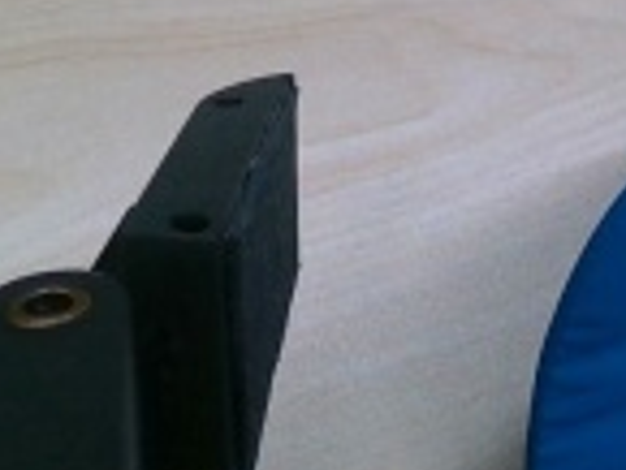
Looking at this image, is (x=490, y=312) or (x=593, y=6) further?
(x=593, y=6)

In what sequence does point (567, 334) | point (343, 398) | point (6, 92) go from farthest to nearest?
1. point (6, 92)
2. point (343, 398)
3. point (567, 334)

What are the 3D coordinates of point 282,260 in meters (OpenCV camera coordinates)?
(-0.003, 0.003, 0.104)

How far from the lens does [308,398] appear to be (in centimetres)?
15.4

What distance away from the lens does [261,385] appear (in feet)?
0.301

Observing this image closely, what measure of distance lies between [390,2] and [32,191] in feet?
0.267

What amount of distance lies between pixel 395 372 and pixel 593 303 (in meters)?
0.038

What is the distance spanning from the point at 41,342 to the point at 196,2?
0.444ft

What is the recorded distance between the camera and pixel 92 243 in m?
0.168

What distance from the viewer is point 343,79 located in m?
0.186

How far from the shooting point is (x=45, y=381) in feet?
0.226

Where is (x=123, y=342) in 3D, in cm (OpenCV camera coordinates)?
(-1.4, 0.8, 7.3)

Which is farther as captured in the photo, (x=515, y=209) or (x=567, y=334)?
(x=515, y=209)

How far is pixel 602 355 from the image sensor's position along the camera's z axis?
0.132 metres

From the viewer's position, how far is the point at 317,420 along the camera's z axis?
15.2 centimetres

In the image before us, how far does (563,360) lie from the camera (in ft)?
0.432

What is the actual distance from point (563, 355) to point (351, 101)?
2.88 inches

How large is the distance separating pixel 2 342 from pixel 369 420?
0.088m

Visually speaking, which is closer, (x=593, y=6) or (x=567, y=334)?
(x=567, y=334)

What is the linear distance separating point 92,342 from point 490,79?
0.131 meters

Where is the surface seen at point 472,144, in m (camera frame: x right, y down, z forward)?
(0.031, -0.018, 0.178)

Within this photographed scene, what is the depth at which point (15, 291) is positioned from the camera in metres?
0.079

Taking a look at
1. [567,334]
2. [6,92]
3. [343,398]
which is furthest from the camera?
[6,92]
